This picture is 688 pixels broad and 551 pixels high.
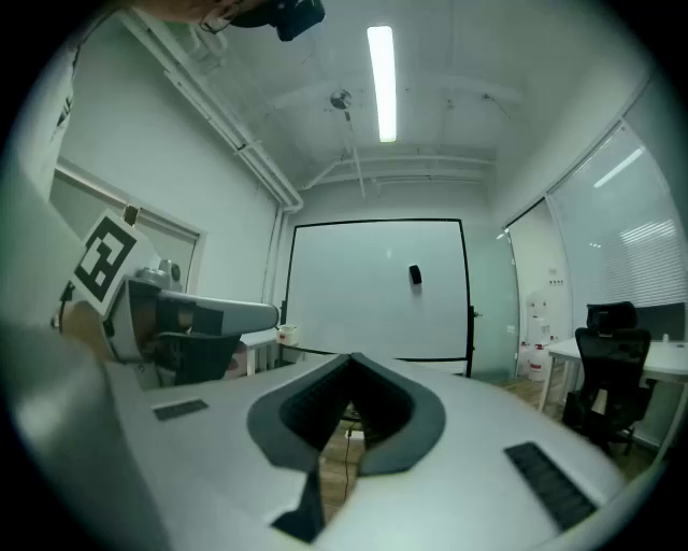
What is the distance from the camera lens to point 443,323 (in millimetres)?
824

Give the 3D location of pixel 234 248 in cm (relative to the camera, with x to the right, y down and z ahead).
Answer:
(-139.8, -32.9, 178.7)

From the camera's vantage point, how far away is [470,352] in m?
0.763

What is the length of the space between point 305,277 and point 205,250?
1329 mm

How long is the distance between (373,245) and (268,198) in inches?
82.59

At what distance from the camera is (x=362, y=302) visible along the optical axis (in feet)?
3.060

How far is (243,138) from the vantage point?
1264 millimetres

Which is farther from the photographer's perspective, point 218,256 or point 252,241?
point 252,241

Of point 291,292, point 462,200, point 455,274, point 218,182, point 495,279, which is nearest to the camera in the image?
point 455,274

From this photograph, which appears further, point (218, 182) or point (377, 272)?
point (218, 182)

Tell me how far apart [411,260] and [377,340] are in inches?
19.72

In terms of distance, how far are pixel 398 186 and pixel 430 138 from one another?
924 mm

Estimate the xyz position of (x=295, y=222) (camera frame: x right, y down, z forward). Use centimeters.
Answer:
(-92.9, -93.8, 277.6)

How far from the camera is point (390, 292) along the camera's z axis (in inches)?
35.90

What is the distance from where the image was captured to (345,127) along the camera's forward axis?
1732 mm

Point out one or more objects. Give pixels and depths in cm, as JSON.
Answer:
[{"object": "eraser", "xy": [416, 277], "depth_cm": 88.2}]

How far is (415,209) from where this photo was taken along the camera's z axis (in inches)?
93.26

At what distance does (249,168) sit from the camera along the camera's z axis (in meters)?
1.634
